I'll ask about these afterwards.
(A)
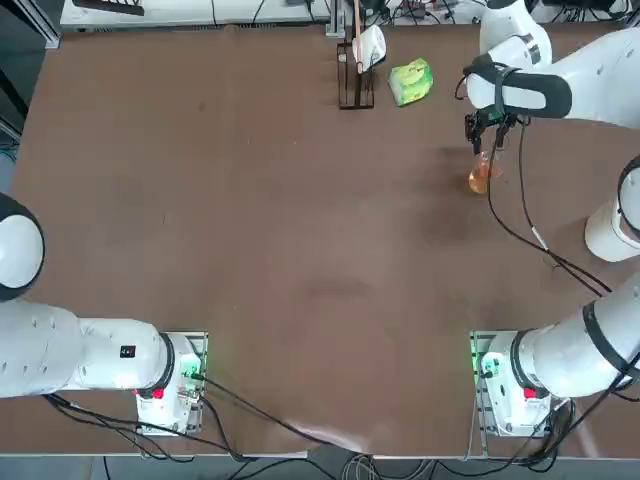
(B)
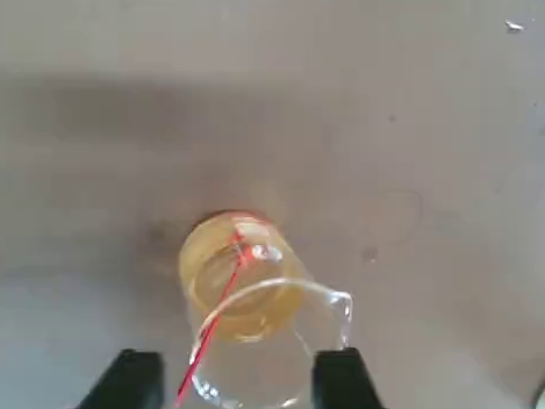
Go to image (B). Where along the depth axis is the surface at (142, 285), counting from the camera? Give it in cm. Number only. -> 28.4
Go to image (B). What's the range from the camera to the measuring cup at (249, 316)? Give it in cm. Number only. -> 27.2
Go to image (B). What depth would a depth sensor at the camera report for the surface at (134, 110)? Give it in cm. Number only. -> 24.6
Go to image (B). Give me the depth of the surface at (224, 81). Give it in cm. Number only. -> 25.3
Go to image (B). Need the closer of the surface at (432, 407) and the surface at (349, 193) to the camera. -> surface at (349, 193)
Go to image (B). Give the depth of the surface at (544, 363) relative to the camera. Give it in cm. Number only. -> 42.8
